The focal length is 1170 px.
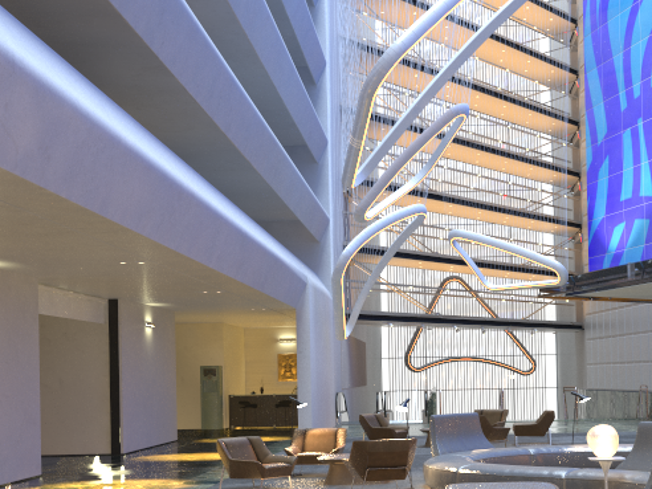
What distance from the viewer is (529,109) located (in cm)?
5582

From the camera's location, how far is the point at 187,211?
54.9 feet

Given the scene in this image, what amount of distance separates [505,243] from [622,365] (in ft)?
54.0

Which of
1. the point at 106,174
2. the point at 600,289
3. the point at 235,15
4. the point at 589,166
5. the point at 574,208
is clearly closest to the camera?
the point at 106,174

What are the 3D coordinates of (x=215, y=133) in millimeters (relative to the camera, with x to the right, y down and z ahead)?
(-2281, -2286, 25027)

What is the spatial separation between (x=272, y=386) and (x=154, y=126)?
1980cm

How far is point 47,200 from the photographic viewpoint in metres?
12.2

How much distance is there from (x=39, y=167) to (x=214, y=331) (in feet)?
91.2

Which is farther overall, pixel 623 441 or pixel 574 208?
pixel 574 208

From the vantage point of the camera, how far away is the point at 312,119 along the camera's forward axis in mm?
34814

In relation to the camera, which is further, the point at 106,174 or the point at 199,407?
the point at 199,407

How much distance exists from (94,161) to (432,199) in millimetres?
36978

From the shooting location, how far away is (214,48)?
1881 centimetres

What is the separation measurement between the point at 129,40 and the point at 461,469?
27.1 ft

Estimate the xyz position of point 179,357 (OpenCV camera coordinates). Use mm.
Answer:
(-4781, 3699, 38687)

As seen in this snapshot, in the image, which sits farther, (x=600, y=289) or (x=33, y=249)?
(x=600, y=289)

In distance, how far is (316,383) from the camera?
106 ft

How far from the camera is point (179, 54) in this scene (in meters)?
17.3

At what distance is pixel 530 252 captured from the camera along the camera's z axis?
122 ft

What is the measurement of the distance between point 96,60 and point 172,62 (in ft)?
8.99

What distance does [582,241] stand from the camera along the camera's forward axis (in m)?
58.7

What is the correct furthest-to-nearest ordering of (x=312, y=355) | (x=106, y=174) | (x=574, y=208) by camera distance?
(x=574, y=208)
(x=312, y=355)
(x=106, y=174)

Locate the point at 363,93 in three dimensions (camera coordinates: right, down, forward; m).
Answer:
(0.76, -2.97, 23.71)
